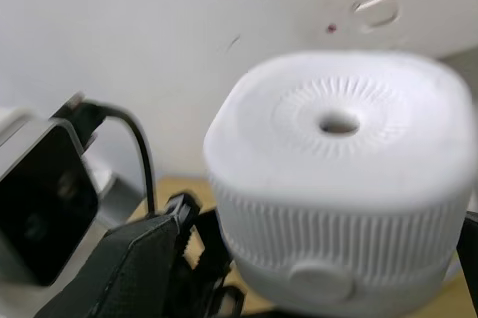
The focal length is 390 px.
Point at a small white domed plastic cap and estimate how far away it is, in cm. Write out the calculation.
Location: (341, 155)
Edges: (212, 188), (471, 188)
Span in pixels = 471 - 212 = 259 px
Actual span: about 5.2 cm
Distance = focal length * actual span / span in pixels = 390 * 5.2 / 259 = 7.8 cm
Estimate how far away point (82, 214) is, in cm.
13.5
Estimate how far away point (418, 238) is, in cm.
7.6
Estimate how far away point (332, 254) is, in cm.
7.9
